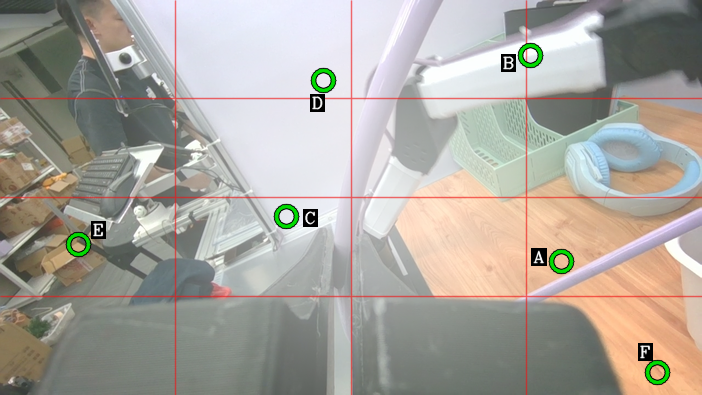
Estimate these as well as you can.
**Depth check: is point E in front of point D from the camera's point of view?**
No

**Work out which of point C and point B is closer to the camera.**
point B

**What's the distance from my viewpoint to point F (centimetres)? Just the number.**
43.5

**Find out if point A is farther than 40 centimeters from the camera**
Yes

